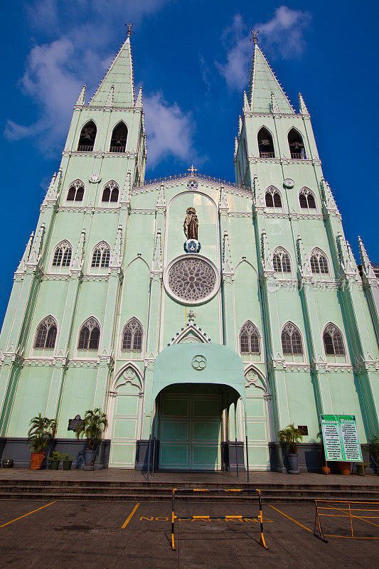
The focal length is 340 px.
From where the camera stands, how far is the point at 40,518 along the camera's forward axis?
26.6 ft

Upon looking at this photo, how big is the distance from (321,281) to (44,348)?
1817 centimetres

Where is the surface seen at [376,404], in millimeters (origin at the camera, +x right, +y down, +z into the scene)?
(10223, 6550, 18484)

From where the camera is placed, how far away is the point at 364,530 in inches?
301

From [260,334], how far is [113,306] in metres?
9.39

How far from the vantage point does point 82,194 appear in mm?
25875

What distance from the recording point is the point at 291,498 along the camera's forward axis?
1091 centimetres

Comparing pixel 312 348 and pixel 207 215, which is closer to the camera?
pixel 312 348

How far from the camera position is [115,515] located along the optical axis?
8609mm

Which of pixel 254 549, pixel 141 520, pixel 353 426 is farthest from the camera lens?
pixel 353 426

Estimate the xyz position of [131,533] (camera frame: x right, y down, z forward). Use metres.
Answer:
(-1.21, 5.16, 7.00)

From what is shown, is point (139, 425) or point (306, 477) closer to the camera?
point (306, 477)

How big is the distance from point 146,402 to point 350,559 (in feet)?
45.6

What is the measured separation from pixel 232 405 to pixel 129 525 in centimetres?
1292

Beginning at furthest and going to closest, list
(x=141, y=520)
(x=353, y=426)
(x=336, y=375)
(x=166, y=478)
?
(x=336, y=375) → (x=353, y=426) → (x=166, y=478) → (x=141, y=520)

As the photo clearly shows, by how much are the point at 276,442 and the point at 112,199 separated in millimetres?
19902

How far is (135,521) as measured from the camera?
8.01 m

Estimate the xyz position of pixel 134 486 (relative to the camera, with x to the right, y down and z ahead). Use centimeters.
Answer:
(-194, 717, 1198)

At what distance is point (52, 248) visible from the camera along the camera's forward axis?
23359 millimetres

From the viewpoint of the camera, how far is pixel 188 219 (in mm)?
24672

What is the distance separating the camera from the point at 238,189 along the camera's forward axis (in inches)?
1045

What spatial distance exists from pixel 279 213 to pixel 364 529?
21091mm
